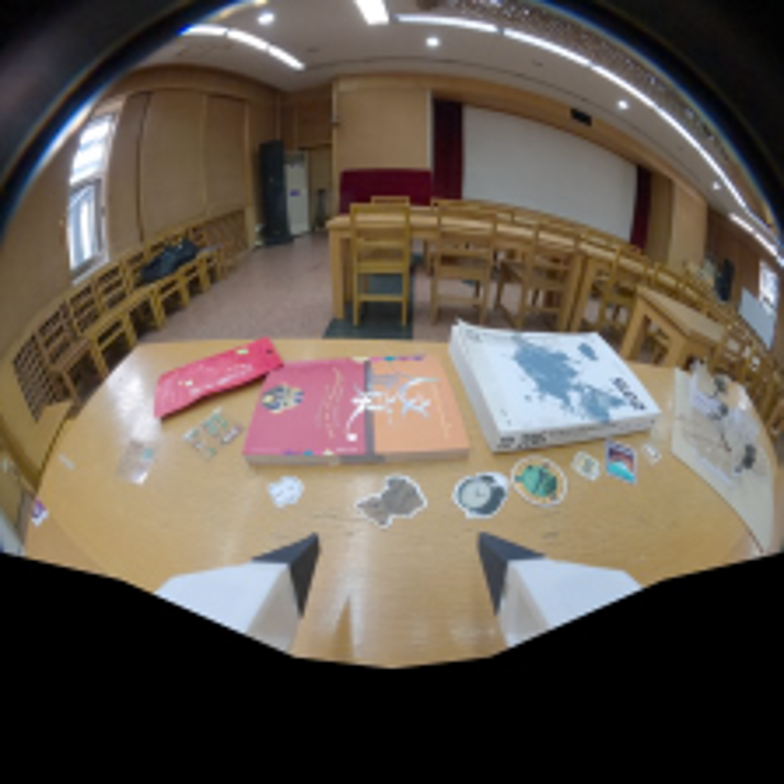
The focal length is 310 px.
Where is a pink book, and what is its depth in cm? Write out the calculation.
Position in the image: (379, 411)
Endpoints: (252, 413), (455, 407)
Apparent span = √((455 - 252)² + (413 - 407)²) = 203 px
Physical span ≈ 22.8 cm
Distance = focal length × physical span / apparent span = 310 × 22.8 / 203 = 34.8 cm
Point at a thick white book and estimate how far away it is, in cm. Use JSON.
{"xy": [526, 390], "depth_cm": 33.4}
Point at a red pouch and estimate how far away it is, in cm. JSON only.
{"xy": [180, 386], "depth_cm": 36.3}
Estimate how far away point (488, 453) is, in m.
0.30
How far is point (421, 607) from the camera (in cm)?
18.7
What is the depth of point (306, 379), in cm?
37.1
